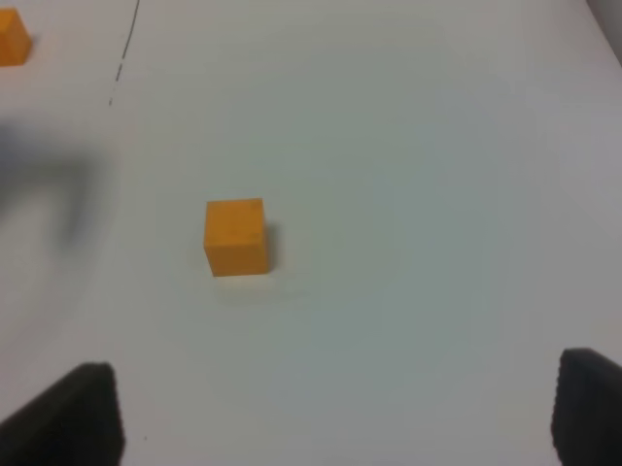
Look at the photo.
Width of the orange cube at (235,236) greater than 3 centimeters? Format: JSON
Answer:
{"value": true}
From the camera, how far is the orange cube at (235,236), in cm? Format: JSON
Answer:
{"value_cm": 37.8}
